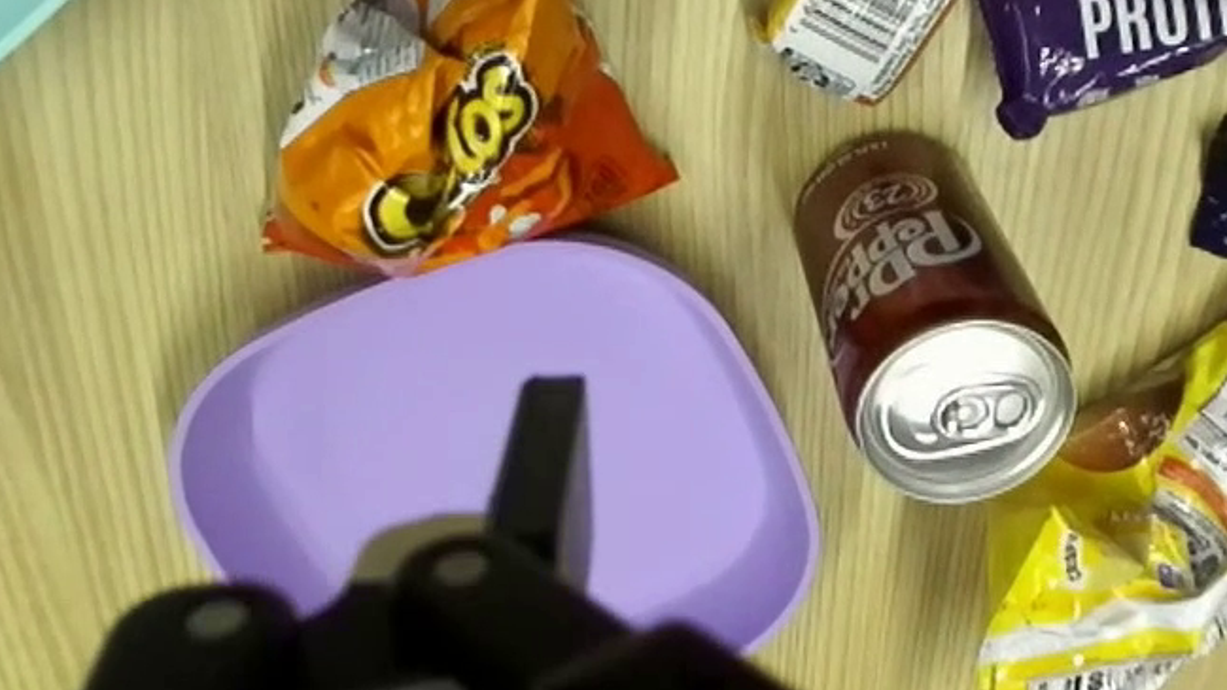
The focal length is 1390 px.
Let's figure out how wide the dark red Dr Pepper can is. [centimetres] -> 5.2 centimetres wide.
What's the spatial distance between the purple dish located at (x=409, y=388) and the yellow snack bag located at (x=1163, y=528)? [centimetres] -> Around 24.3 centimetres.
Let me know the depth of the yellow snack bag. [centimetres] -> Its depth is about 43.6 centimetres.
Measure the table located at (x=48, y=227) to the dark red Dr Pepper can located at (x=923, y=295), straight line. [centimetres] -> Straight line: 26.0 centimetres.
